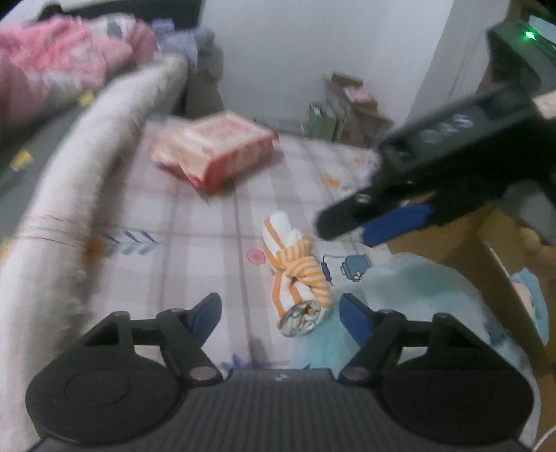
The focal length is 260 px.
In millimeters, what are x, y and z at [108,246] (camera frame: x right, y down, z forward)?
(-181, 9, 227)

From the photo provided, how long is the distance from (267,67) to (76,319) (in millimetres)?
1822

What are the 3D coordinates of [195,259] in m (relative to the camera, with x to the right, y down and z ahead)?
(-0.088, 0.022, 0.255)

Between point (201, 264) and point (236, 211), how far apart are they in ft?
0.309

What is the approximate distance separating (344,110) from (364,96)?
0.176 meters

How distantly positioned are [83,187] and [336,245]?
29.9 centimetres

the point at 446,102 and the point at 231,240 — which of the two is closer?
the point at 231,240

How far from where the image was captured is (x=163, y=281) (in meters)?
0.226

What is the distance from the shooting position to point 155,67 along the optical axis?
65.5 cm

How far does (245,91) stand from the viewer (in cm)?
160.7

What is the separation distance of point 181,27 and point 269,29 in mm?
572

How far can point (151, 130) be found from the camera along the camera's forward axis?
40.2 cm

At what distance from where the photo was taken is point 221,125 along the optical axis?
0.372m

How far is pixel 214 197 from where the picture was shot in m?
0.330

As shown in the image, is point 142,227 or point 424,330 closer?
point 424,330

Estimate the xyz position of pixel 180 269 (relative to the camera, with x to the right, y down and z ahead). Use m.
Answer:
(-0.101, 0.032, 0.241)

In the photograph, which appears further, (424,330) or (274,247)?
(274,247)

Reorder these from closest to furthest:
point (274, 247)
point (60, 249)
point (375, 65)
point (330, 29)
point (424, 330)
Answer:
point (424, 330), point (60, 249), point (274, 247), point (330, 29), point (375, 65)

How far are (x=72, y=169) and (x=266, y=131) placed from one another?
0.300 meters

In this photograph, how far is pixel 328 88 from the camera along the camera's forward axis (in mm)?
1642

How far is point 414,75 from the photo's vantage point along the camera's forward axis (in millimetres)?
1218

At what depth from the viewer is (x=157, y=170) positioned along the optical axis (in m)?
0.333

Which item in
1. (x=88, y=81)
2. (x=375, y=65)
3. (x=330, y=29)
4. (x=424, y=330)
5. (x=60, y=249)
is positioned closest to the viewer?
(x=424, y=330)
